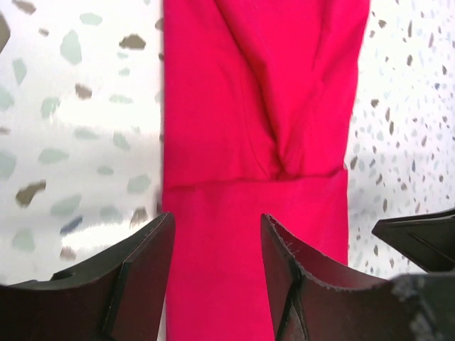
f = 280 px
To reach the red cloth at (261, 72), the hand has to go right.
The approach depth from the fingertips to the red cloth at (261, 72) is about 15.1 centimeters.
